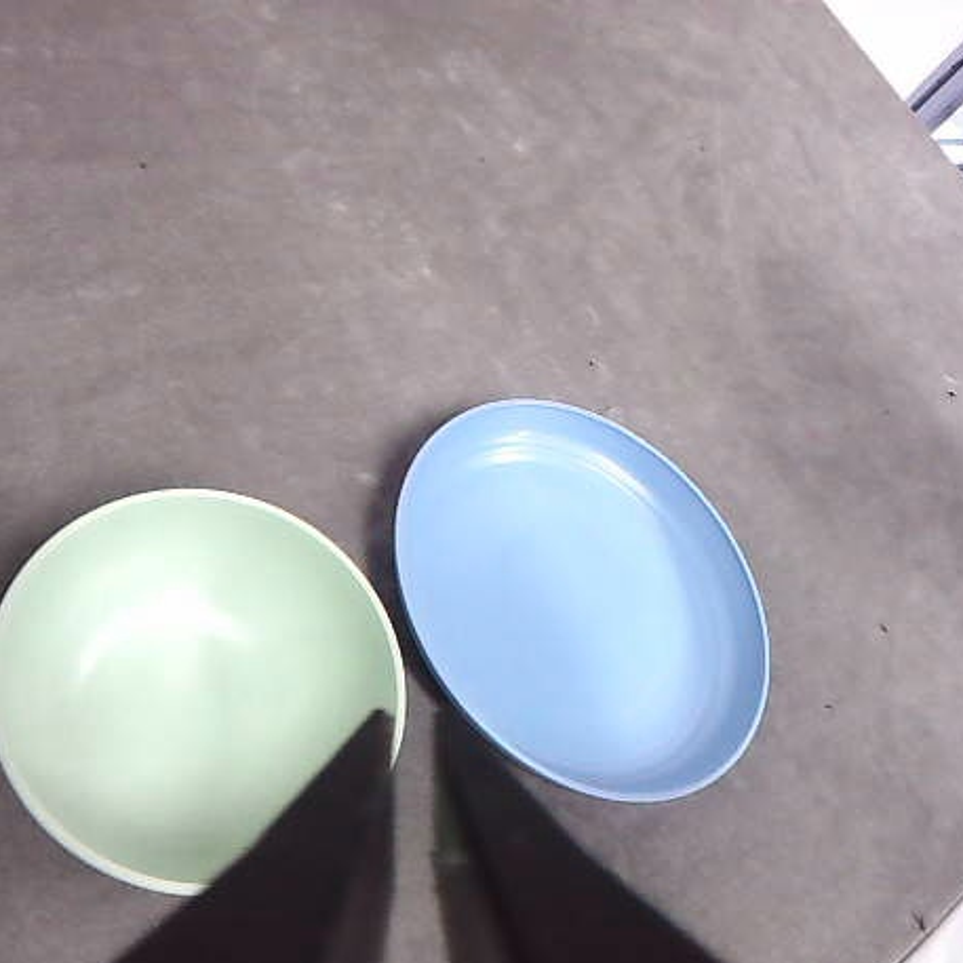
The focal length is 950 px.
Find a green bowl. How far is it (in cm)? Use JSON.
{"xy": [192, 647], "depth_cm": 37.4}
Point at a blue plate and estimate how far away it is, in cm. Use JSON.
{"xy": [580, 591], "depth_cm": 46.3}
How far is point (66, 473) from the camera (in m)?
0.387
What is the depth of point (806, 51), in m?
0.913
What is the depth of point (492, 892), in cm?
8.1
